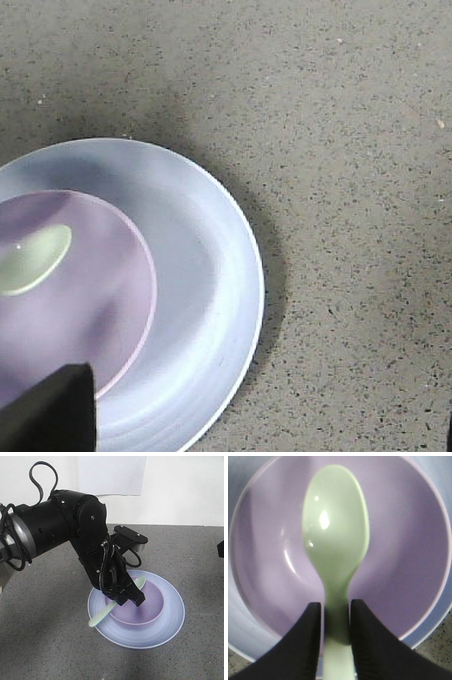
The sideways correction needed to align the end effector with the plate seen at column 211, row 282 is 41 millimetres left.
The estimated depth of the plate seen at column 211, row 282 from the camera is 374 millimetres.
